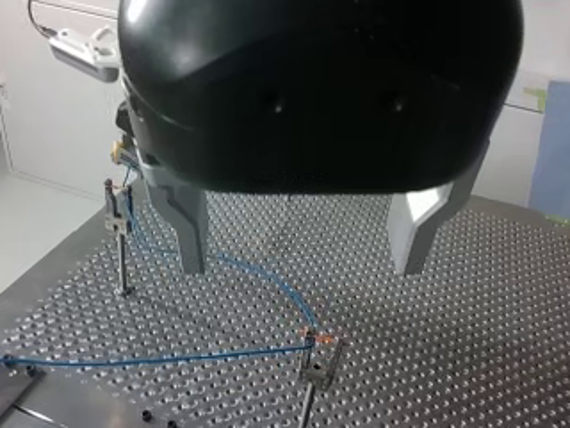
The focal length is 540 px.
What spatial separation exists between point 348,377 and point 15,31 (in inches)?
64.92

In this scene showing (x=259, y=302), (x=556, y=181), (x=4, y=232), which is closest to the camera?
(x=259, y=302)

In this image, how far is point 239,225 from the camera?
86.4 centimetres

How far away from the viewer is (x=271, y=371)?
2.070ft

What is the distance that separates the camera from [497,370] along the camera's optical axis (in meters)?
0.682

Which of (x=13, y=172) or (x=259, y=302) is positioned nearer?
(x=259, y=302)

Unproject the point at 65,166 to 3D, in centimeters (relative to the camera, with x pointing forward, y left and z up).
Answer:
(198.3, 81.6, 17.5)

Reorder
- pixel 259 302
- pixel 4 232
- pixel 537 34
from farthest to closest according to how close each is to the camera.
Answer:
pixel 4 232
pixel 537 34
pixel 259 302

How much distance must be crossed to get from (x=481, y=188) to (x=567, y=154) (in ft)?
0.826

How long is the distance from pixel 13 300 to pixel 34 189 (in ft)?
4.931

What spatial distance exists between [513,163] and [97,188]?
1403 mm

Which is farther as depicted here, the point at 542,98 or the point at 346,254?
the point at 542,98

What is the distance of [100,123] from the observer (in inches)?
71.71

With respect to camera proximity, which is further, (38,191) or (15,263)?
(38,191)

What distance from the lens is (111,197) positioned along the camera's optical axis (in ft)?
2.050

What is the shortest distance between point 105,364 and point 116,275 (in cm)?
16.1

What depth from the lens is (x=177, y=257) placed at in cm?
77.9

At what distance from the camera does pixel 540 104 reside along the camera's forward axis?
4.461 feet

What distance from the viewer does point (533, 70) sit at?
54.31 inches

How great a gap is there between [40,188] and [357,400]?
5.849ft

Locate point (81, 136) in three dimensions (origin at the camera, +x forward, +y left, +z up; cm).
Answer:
(188.1, 71.6, 27.2)

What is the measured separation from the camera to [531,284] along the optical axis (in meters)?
0.835

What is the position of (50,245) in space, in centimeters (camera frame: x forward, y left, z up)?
(179.3, 79.0, -10.5)
